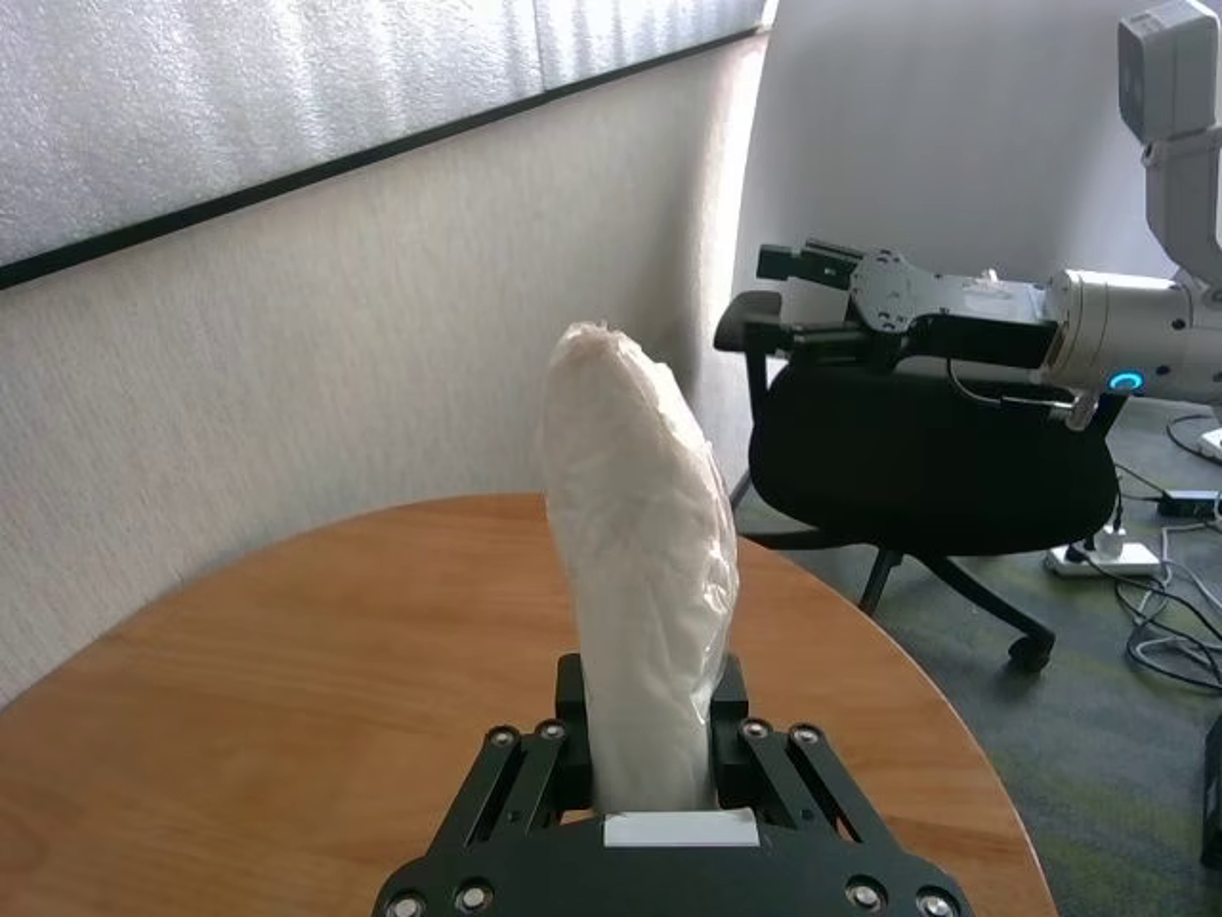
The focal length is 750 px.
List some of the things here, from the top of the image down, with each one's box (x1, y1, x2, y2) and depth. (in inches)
black office chair: [714, 290, 1123, 672]; 45.6 in
white power strip: [1199, 428, 1222, 460]; 75.3 in
black power adapter: [1157, 489, 1218, 520]; 66.6 in
white power strip: [1044, 541, 1161, 577]; 60.8 in

